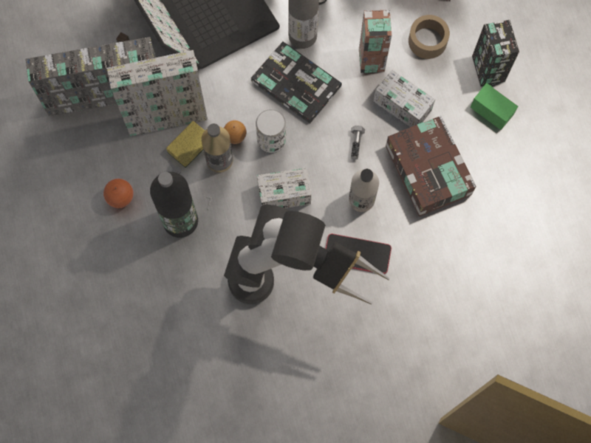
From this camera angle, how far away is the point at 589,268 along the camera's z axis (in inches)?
96.07

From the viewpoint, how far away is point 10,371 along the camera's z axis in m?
2.362

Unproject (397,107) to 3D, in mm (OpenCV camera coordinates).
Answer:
(255, -284, 2499)

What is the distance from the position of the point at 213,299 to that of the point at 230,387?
21.7 cm

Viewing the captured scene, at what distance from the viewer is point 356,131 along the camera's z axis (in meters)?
2.518

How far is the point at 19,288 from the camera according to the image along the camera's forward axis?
95.36 inches

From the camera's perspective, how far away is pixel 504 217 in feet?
8.130

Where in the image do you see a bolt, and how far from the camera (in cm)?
[356,140], 251.0 cm

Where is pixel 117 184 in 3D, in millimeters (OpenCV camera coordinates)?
(-433, -91, 2432)

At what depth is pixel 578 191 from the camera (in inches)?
98.36

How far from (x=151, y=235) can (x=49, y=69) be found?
0.464 metres

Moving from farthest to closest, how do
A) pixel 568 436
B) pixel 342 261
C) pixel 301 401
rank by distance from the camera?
1. pixel 301 401
2. pixel 342 261
3. pixel 568 436

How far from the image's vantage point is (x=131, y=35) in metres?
2.623

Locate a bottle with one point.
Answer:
(174, 204)

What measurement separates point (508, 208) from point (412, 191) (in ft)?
0.820

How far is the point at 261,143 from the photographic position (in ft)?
8.152

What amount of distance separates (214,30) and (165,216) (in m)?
0.584

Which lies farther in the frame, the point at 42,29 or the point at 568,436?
the point at 42,29

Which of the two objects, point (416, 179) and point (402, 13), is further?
point (402, 13)
